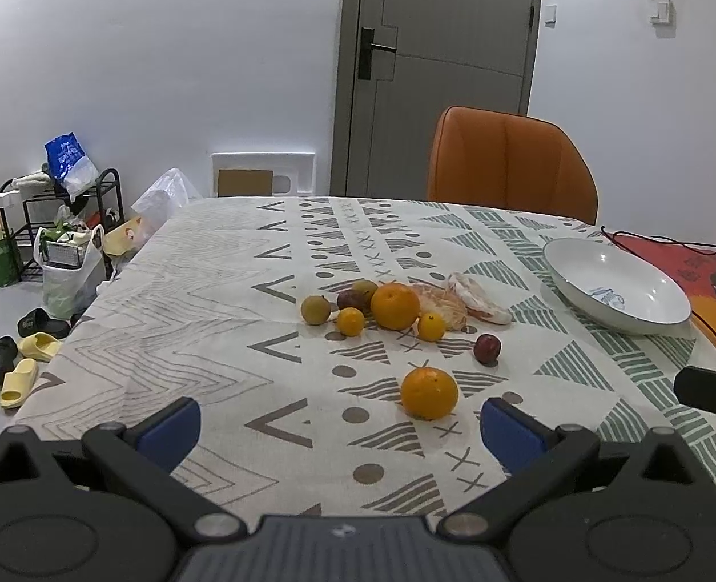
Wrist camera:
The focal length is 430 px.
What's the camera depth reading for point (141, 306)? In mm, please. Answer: 368
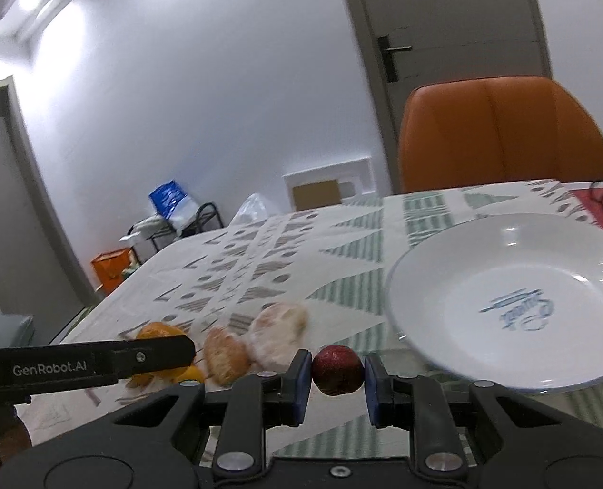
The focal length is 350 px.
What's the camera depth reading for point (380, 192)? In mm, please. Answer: 1753
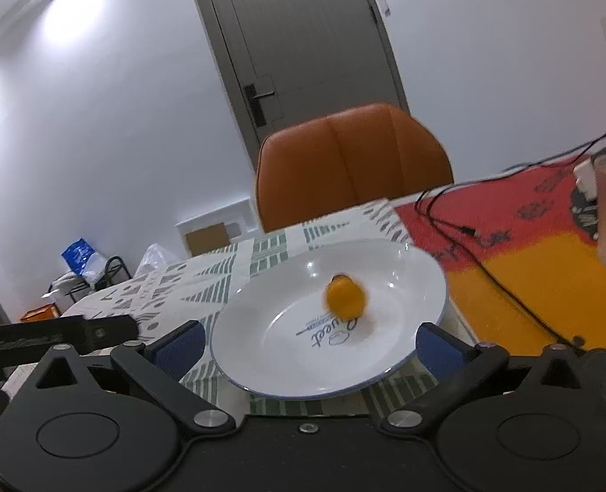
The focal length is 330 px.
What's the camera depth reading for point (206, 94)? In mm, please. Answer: 1551
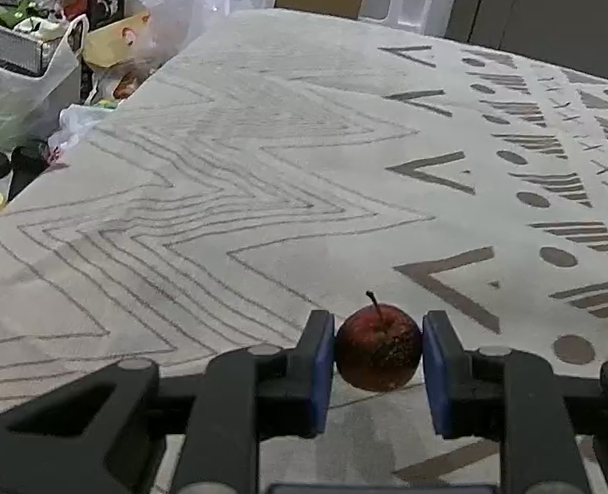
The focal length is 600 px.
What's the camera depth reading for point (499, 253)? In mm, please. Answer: 242
